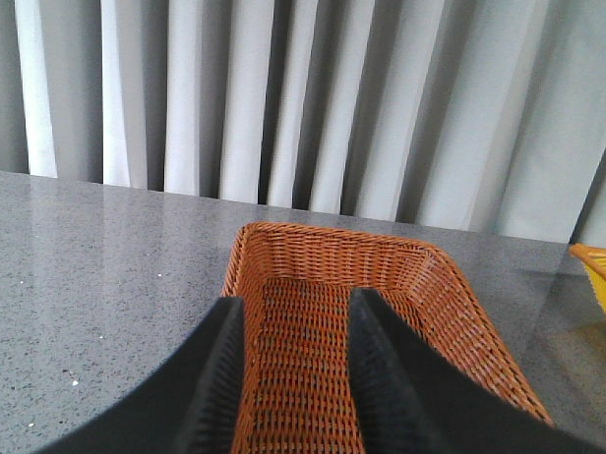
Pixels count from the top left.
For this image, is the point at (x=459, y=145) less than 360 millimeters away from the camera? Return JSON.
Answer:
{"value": false}
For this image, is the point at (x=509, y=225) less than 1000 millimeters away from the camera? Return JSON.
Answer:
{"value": true}
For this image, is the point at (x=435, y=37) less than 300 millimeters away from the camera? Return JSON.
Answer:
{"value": false}
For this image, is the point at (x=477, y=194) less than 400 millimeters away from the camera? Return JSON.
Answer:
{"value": false}
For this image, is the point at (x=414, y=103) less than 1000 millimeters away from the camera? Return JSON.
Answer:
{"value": true}
